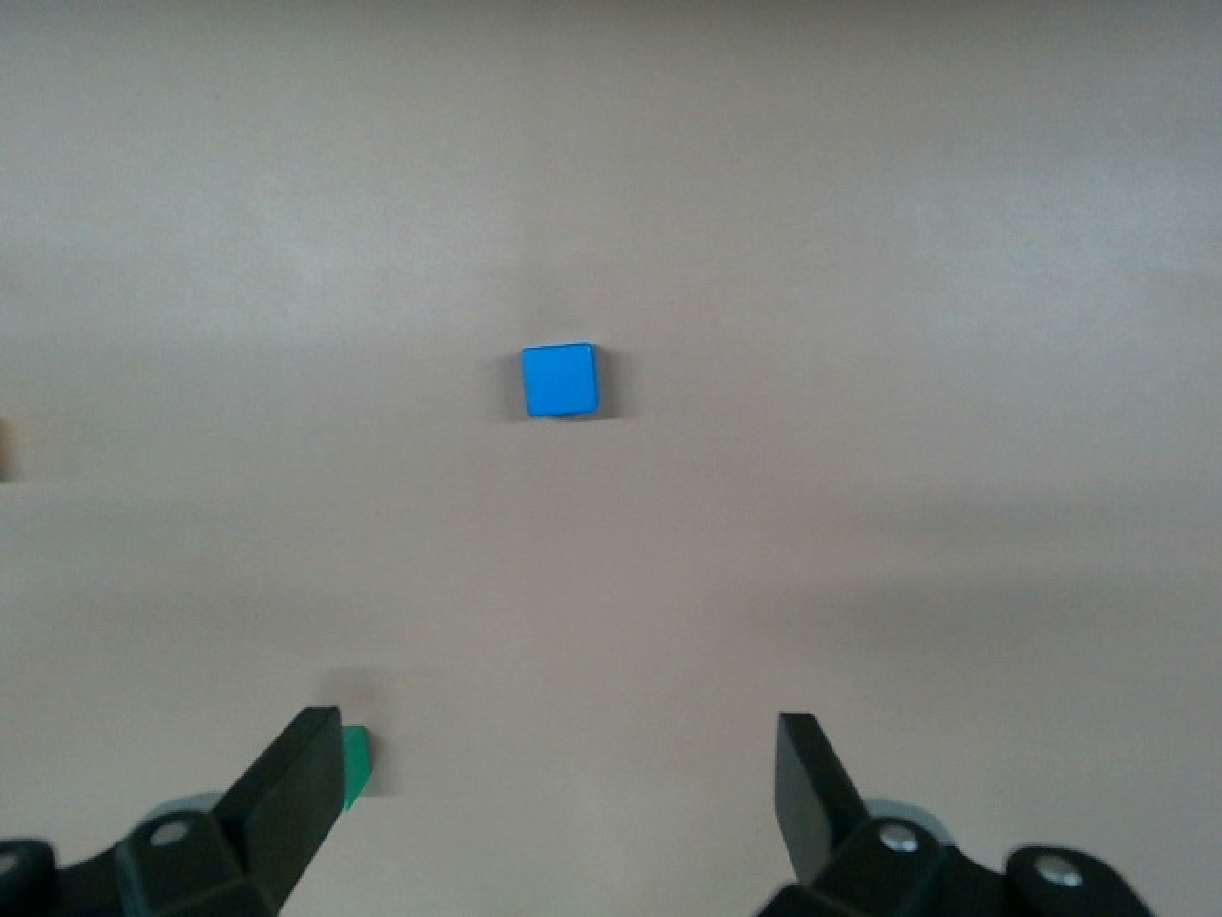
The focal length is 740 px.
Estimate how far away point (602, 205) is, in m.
0.55
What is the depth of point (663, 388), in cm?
57.0
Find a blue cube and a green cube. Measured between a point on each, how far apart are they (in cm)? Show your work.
Blue cube: pixel (558, 379), depth ≈ 52.5 cm
Green cube: pixel (358, 767), depth ≈ 59.3 cm
Offset in the image plane ≈ 34.8 cm
Depth offset = 59.3 - 52.5 = 6.8 cm
Total distance = √(offset in the image plane² + depth offset²) = √(34.8² + 6.8²) = 35.5 cm
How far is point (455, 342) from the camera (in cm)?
57.0
